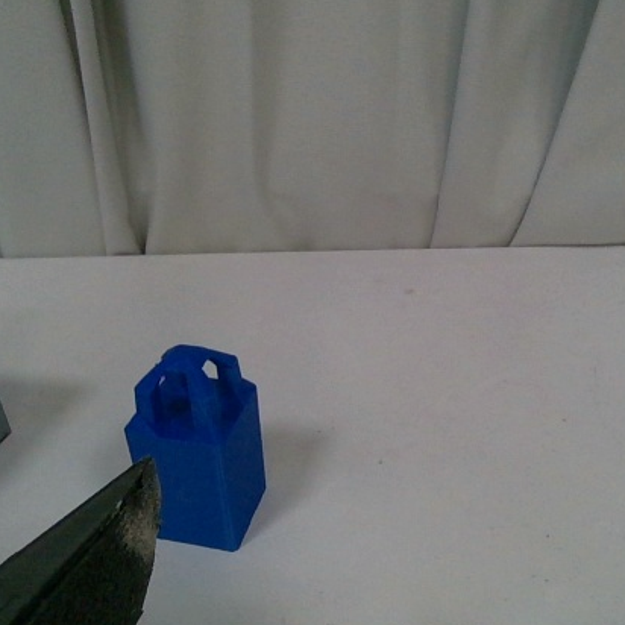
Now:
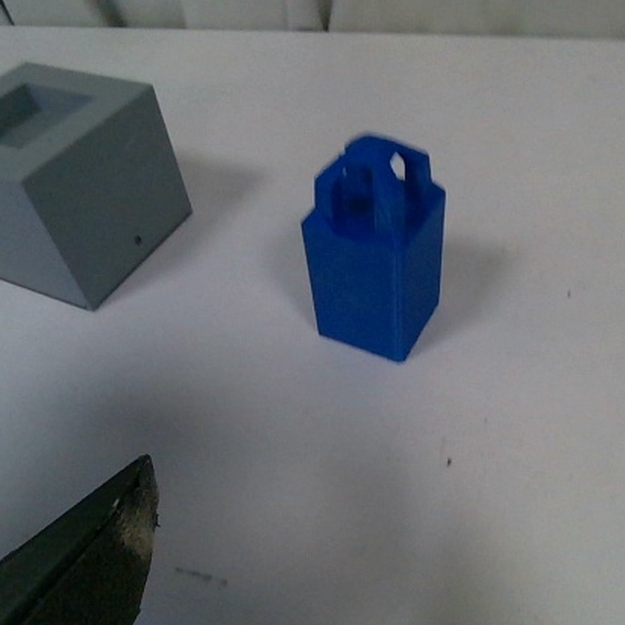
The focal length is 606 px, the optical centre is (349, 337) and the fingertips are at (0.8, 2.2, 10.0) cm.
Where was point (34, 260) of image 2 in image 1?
out of view
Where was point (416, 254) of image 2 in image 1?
[236, 444]
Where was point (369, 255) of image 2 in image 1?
[191, 451]
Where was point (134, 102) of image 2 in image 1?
out of view
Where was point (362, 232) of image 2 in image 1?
[183, 431]
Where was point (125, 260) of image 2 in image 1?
out of view
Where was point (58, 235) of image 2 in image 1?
out of view
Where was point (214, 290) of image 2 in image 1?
[36, 508]
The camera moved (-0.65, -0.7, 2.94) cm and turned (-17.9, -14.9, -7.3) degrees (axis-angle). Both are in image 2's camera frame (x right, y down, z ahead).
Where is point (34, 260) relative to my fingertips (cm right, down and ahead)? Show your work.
Match in image 1: out of view, so can't triangulate
Estimated depth: about 30.2 cm
Right of the camera: about -15.9 cm
Down from the camera: about -3.9 cm
From the fingertips = (right, down, depth) - fingertips = (-15.9, -3.9, 30.2) - (0.8, 2.2, 10.0) = (-16.7, -6.1, 20.2) cm
Would the fingertips close on that exact spot? no
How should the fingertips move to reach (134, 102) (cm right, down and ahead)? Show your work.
Match in image 1: out of view, so can't triangulate
Estimated depth: about 29.7 cm
Right of the camera: about -10.6 cm
Down from the camera: about -11.7 cm
From the fingertips = (right, down, depth) - fingertips = (-10.6, -11.7, 29.7) - (0.8, 2.2, 10.0) = (-11.4, -13.9, 19.7) cm
Would the fingertips close on that exact spot? no
